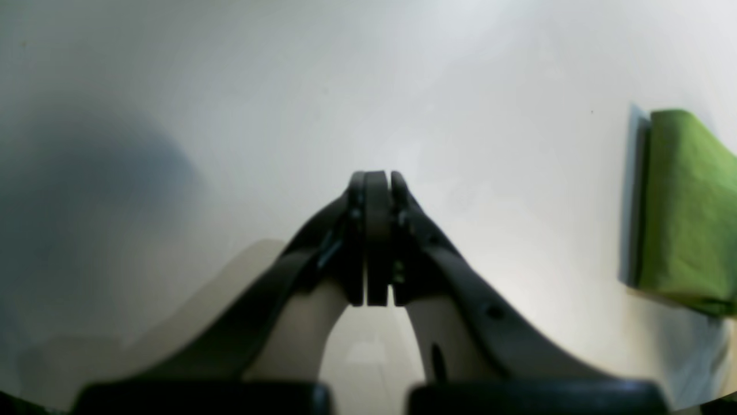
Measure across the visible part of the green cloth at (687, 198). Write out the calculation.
Real size ≈ 16.8 cm
Edge pixels: (687, 112), (687, 305)
Size in pixels = 305 - 112 = 193 px
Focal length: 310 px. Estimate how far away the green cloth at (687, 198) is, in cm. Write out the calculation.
Depth = focal length * real size / size in pixels = 310 * 16.8 / 193 = 27.0 cm
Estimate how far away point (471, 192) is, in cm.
22.6
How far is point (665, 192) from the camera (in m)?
0.261
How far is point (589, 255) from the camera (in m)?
0.249
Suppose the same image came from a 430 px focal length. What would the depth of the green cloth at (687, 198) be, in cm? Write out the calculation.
Depth = focal length * real size / size in pixels = 430 * 16.8 / 193 = 37.4 cm
